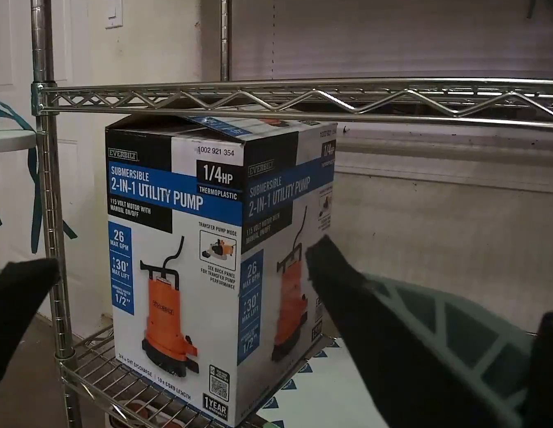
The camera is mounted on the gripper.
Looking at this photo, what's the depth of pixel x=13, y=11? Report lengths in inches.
Pixel x=13, y=11 sits about 47.8 inches away.
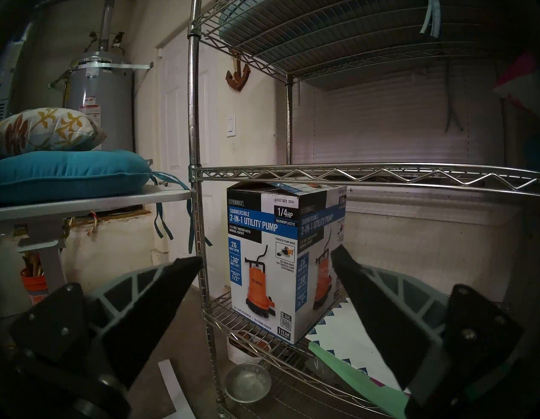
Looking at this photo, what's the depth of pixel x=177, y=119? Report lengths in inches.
Pixel x=177, y=119 sits about 57.4 inches away.
